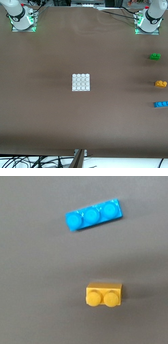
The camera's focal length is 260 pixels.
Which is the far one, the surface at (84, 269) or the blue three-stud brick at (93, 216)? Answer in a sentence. The surface at (84, 269) is farther.
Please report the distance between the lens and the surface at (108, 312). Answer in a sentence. Its depth is about 0.520 metres.
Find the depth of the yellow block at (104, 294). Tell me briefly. Depth: 0.478 metres.
